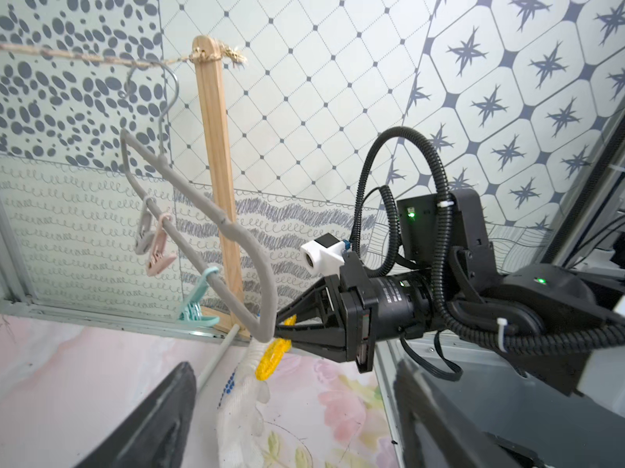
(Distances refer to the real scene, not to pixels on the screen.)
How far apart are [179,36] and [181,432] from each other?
1.397 ft

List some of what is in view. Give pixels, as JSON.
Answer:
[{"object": "slanted grey hanger", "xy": [209, 210]}]

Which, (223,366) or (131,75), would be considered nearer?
(131,75)

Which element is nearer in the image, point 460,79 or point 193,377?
point 193,377

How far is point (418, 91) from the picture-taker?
379 mm

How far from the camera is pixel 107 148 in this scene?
15.83 inches

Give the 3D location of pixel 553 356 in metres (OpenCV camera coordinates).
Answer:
(0.154, 0.074, 0.182)

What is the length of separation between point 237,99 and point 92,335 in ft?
1.503

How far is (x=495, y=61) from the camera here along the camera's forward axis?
0.367 metres

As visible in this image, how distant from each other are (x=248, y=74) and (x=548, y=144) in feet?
1.507

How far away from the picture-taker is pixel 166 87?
1.197ft

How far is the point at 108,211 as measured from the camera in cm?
45.2

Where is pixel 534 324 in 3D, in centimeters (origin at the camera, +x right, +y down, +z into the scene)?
(14.1, 5.4, 18.0)

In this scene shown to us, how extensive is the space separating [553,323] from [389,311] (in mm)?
105

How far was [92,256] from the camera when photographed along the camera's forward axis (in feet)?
1.617

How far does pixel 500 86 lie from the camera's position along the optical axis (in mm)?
381

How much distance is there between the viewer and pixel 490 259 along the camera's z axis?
0.234 m

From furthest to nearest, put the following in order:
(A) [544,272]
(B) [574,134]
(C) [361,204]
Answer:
1. (B) [574,134]
2. (C) [361,204]
3. (A) [544,272]
